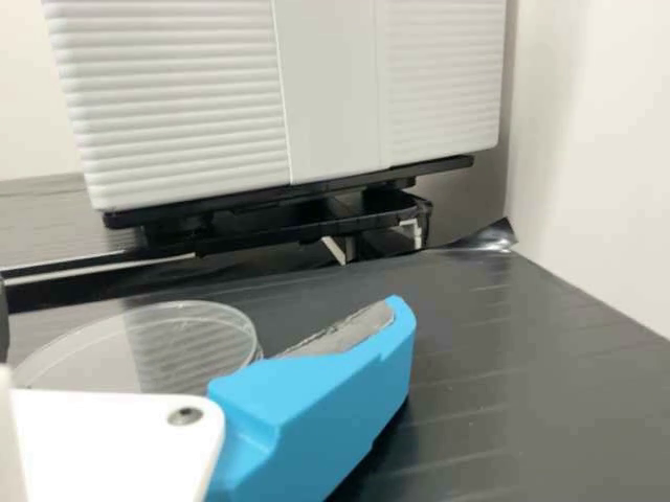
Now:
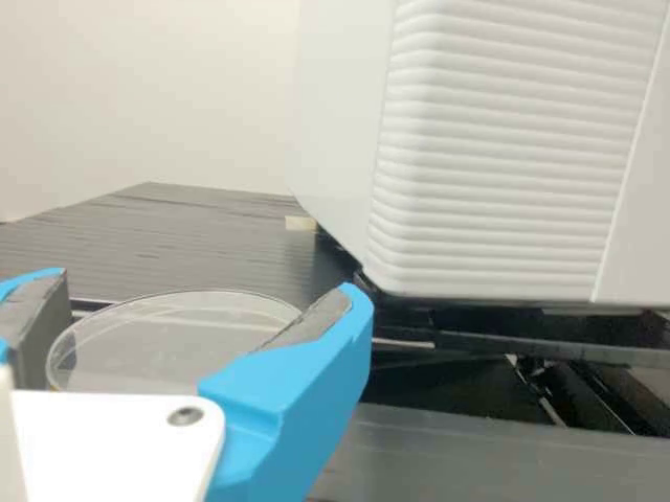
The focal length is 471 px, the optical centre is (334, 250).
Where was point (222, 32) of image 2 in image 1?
[1, 13]
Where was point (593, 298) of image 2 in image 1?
[291, 179]
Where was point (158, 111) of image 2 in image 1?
out of view
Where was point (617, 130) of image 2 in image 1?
[255, 30]
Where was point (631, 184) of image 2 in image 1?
[286, 76]
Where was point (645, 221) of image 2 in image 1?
[310, 106]
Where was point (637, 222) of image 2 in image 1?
[303, 108]
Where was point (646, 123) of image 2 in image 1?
[279, 21]
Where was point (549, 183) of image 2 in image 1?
[213, 87]
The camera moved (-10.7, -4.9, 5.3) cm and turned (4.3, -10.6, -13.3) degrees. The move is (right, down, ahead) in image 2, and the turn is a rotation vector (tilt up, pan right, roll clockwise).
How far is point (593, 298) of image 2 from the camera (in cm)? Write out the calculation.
In image 1: (291, 179)
Lens distortion: small
Corrected for the turn = (291, 179) rotated by (-4.3, 10.6, 13.3) degrees = (391, 217)
Disparity in x = 391 - 593 = -202 px
Pixels from centre = 391 - 334 = 57 px
Depth = (focal length × move right - pixels from centre × move ahead) / disparity = (471 × (-10.7) - 57 × 5.3) / (-202) = (-5039.7 - 302.1) / (-202) = -5341.8 / (-202) = 26.4 cm
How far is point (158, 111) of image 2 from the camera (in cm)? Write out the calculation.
In image 1: out of view, so can't triangulate
Depth ≈ 88.2 cm
